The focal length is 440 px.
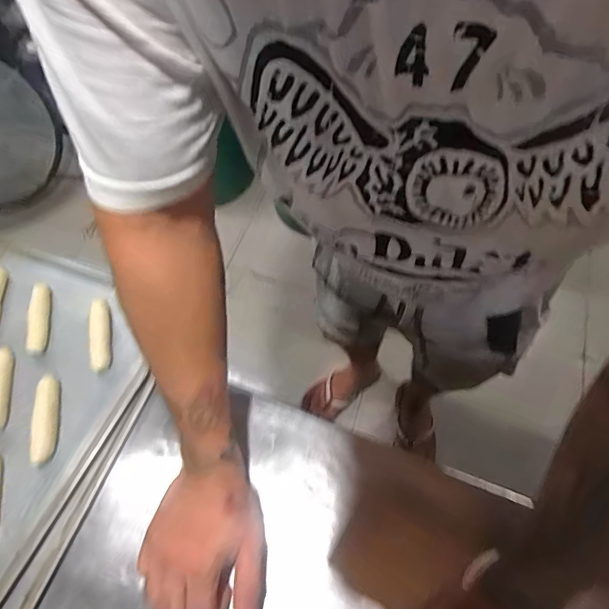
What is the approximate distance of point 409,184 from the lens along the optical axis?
0.280m

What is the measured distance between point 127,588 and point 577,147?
49.9cm

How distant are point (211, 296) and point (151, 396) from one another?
0.698 feet

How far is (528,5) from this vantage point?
169mm

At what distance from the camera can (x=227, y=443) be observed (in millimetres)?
405

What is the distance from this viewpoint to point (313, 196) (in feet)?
1.013

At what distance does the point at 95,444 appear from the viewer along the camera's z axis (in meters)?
0.470

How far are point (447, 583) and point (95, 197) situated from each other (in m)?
0.426

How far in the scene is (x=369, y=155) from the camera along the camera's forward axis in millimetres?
270

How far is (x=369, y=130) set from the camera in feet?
0.831

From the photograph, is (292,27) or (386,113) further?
(386,113)

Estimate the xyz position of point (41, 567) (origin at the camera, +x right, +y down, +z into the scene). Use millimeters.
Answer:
(-250, 250, 416)

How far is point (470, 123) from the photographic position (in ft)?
0.733

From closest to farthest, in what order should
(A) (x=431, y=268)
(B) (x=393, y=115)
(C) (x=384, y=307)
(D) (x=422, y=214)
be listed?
(B) (x=393, y=115)
(D) (x=422, y=214)
(A) (x=431, y=268)
(C) (x=384, y=307)

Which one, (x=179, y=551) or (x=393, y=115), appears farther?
(x=179, y=551)

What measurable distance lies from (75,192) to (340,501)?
185.0 centimetres

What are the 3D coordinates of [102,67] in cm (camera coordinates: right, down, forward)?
(-10.8, -12.7, 23.5)

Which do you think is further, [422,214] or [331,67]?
[422,214]

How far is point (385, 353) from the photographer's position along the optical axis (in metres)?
1.163

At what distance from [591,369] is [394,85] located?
1.350 metres

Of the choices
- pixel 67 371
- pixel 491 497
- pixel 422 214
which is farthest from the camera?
pixel 67 371

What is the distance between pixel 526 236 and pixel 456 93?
0.116 metres

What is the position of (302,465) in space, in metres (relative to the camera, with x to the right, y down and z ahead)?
(-0.002, 0.168, 0.457)
